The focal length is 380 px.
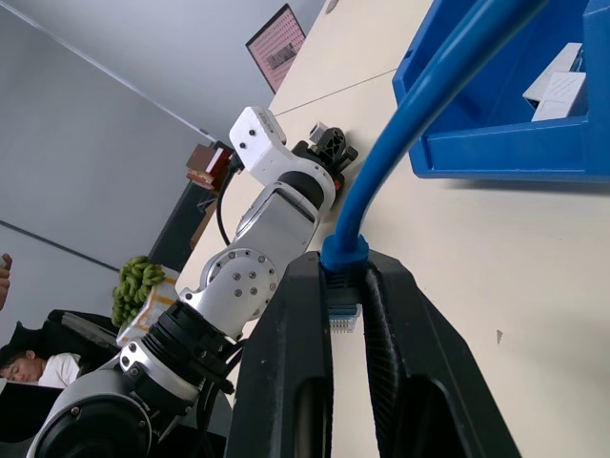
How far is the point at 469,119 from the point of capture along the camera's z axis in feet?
0.780

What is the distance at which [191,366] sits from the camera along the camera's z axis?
0.800ft

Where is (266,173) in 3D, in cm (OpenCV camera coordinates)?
(-2.9, -4.8, 32.6)

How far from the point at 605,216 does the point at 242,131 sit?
0.842ft

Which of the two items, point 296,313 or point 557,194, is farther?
point 557,194

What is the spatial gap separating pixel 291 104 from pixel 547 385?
548 mm

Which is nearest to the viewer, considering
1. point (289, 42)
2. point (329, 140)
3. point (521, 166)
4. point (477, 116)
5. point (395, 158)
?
point (395, 158)

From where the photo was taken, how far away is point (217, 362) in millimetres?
252

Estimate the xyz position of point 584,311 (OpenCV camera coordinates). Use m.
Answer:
(0.122, 0.036, 0.159)

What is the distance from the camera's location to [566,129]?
0.485 feet

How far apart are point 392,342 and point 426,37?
0.213 m

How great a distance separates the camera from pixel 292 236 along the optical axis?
0.932 ft

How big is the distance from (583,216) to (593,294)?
0.136 feet

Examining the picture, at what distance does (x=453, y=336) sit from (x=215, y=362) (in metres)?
0.215

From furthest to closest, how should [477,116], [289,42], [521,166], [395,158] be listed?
[289,42] > [477,116] > [521,166] > [395,158]

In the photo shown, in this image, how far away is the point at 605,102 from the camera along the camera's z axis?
0.133 metres

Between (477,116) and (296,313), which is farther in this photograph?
(477,116)

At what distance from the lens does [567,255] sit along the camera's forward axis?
177 mm

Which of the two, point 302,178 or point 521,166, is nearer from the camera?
point 521,166

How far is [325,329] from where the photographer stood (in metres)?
0.065

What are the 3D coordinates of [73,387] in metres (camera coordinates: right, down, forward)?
(-0.145, 0.102, 0.237)

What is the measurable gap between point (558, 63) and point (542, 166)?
0.261 feet

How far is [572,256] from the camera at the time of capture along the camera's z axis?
17.5 centimetres
